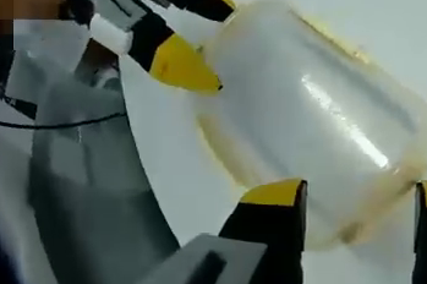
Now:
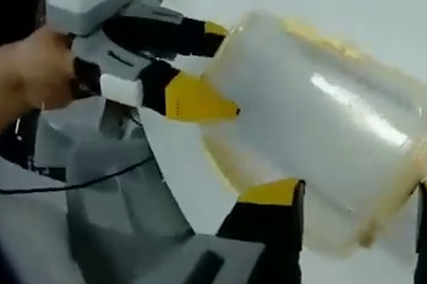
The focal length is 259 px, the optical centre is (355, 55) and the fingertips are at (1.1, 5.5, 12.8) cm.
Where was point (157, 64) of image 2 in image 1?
[151, 17]
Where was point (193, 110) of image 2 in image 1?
[179, 76]
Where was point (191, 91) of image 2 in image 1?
[182, 58]
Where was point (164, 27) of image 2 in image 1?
out of view
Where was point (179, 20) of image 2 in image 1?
out of view
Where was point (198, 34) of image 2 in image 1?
out of view
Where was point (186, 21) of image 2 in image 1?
out of view
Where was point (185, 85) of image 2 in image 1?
[178, 51]
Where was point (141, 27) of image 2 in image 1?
out of view
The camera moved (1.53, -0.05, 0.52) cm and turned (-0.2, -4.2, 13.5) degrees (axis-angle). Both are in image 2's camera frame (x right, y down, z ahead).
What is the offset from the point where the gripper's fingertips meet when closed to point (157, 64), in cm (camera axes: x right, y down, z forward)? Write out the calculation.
Same point in image 1: (151, 17)
Lens distortion: too large to triangulate
Estimated depth ≈ 13.5 cm
Right of the camera ≈ -13.2 cm
Down from the camera ≈ 0.6 cm
From the fingertips = (right, down, depth) − fingertips = (-13.2, 0.6, 13.5) − (1.1, 5.5, 12.8) = (-14.3, -4.9, 0.7) cm
Is that point where the fingertips would close? no
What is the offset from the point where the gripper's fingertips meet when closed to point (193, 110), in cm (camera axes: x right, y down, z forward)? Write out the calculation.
Same point in image 1: (179, 76)
Lens distortion: too large to triangulate
Estimated depth ≈ 13.6 cm
Right of the camera ≈ -10.1 cm
Down from the camera ≈ 3.4 cm
From the fingertips = (right, down, depth) − fingertips = (-10.1, 3.4, 13.6) − (1.1, 5.5, 12.8) = (-11.2, -2.1, 0.8) cm
Is that point where the fingertips would close? no
